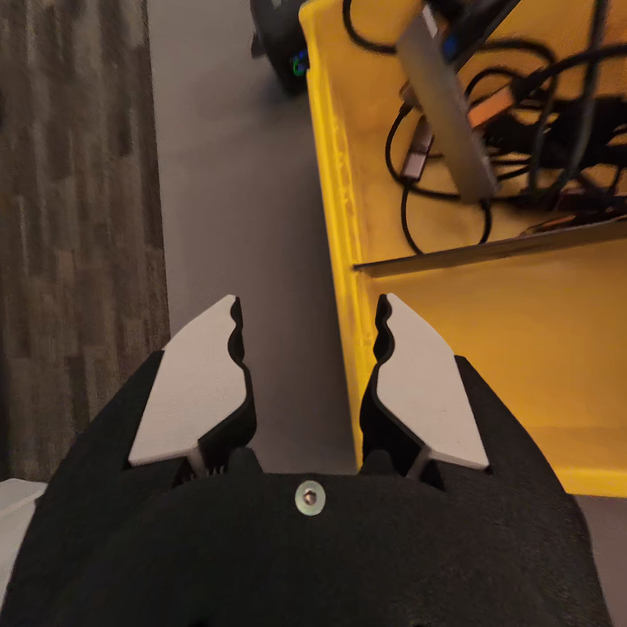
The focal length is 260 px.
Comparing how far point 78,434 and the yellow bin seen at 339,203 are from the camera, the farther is point 78,434.
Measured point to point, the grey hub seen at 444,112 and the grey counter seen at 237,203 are 20 centimeters apart.
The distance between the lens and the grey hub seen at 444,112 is 16 centimeters.
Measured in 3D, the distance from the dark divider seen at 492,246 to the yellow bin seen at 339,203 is 9 centimeters.
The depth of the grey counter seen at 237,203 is 28 centimeters.
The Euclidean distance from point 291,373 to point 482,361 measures 17 centimeters.
